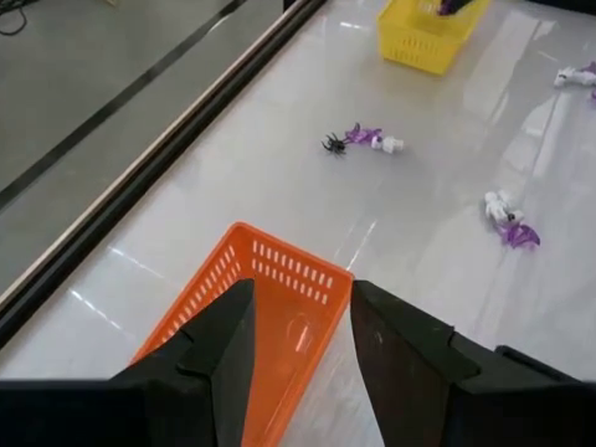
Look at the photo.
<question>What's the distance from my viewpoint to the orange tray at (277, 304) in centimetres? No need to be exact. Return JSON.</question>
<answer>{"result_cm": 35}</answer>
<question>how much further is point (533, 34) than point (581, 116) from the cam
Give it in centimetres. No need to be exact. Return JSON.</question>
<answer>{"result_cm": 9}</answer>
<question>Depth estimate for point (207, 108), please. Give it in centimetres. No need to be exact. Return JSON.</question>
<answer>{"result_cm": 48}</answer>
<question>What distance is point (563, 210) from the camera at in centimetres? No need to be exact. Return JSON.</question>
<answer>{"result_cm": 42}</answer>
